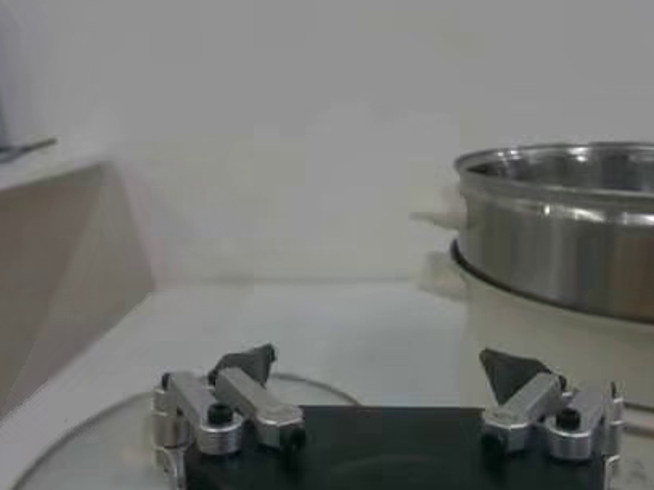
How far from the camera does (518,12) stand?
0.68 meters

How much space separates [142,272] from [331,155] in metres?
0.36

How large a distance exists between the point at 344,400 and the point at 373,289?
258 millimetres

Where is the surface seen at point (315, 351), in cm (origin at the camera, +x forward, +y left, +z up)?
(59.4, 1.1, -11.7)

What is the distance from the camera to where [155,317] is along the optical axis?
0.71 metres

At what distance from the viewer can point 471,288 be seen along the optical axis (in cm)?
39.2

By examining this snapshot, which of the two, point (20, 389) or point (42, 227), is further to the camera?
point (20, 389)

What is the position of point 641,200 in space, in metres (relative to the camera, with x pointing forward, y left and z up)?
(0.276, -0.172, 0.024)

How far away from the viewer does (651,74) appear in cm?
65.9

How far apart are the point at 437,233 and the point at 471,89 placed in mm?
209

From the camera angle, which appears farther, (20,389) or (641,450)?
(20,389)

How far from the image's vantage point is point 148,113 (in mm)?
782

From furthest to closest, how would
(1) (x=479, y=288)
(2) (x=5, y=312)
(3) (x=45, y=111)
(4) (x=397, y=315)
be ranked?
(2) (x=5, y=312) → (3) (x=45, y=111) → (4) (x=397, y=315) → (1) (x=479, y=288)

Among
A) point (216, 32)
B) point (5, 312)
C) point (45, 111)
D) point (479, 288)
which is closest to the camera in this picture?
point (479, 288)

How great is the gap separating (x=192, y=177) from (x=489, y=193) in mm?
548

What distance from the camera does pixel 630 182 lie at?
489 millimetres

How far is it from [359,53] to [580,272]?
509mm

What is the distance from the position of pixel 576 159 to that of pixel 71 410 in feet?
1.79

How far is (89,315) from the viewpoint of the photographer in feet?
2.91

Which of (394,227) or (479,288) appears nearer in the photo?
(479,288)

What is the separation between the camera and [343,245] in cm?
79.2

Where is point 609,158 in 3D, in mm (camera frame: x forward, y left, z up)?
(492, -275, 84)

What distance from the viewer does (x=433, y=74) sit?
71.1cm
